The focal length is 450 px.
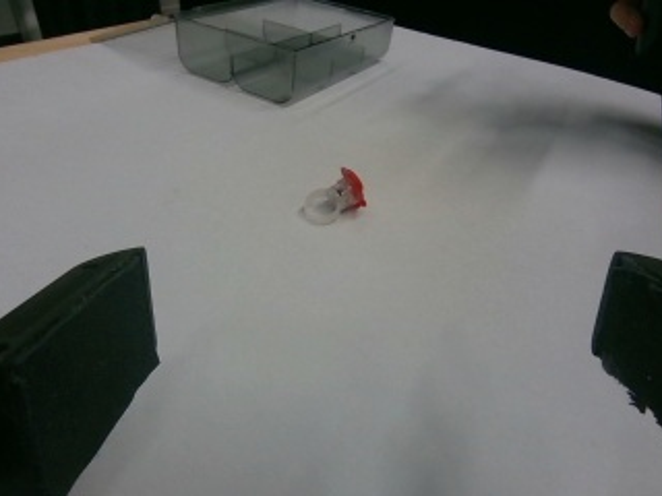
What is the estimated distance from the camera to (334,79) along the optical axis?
1.334 ft

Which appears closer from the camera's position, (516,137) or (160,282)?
(160,282)

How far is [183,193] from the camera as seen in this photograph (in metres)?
0.256

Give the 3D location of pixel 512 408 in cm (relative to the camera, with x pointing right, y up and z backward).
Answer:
(6.9, -6.1, -17.0)

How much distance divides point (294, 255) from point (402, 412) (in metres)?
0.094

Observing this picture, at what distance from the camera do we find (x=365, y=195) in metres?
0.276

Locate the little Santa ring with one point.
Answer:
[334, 197]

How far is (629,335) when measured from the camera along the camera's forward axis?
0.073 meters

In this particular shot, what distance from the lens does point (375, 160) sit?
312 millimetres

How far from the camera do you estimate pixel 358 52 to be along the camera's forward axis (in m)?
0.419

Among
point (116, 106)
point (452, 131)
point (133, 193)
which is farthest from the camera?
point (452, 131)

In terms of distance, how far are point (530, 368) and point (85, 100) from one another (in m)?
0.344

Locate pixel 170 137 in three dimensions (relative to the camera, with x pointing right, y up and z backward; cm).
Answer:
(-10.9, 7.5, -30.4)

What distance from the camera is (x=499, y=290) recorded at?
222 mm

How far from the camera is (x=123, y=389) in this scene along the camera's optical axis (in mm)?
77

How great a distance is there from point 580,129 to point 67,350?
1.427 ft

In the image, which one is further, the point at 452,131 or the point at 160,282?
the point at 452,131

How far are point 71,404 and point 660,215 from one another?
345mm
